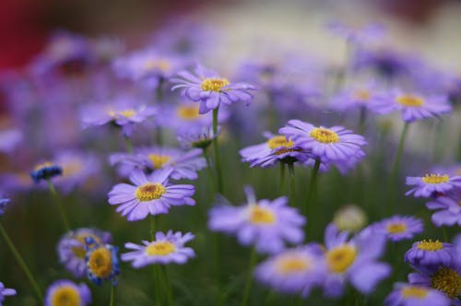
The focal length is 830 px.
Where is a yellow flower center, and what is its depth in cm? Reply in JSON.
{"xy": [291, 264], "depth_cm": 18.5}
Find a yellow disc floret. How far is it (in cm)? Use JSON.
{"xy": [149, 192], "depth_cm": 23.5}
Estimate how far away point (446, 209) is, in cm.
23.4
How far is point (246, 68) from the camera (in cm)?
34.3
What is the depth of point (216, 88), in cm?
24.7
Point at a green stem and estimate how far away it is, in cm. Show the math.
Position in the image: (217, 152)
Edge pixels: (214, 109), (221, 194)
Span in the image = √((221 − 214)² + (194 − 109)²) = 85 px
Actual span ≈ 2.6 cm
Distance from the camera = focal length × actual span ÷ span in the image = 830 × 2.6 ÷ 85 = 25.4 cm
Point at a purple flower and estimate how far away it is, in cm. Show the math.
Position in the image: (259, 223)
Edge pixels: (209, 216), (301, 229)
Span in the image = √((301 − 209)² + (229 − 216)²) = 93 px
Actual span ≈ 2.2 cm
Distance from the camera = focal length × actual span ÷ span in the image = 830 × 2.2 ÷ 93 = 19.6 cm
